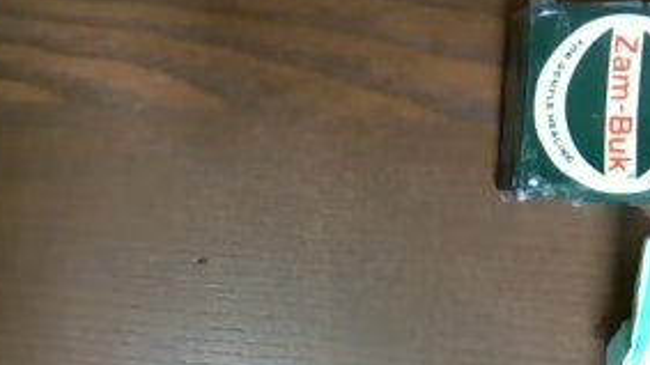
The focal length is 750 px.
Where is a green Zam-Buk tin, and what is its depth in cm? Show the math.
Location: (614, 76)
Endpoints: (607, 202), (619, 3)
Size in the image = sqrt((619 - 607)^2 + (202 - 3)^2) = 199 px
Actual size: about 6.2 cm
Distance from the camera = focal length * actual size / size in the image = 750 * 6.2 / 199 = 23.4 cm
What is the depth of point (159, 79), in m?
0.27
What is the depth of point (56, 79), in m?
0.27
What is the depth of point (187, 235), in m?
0.27
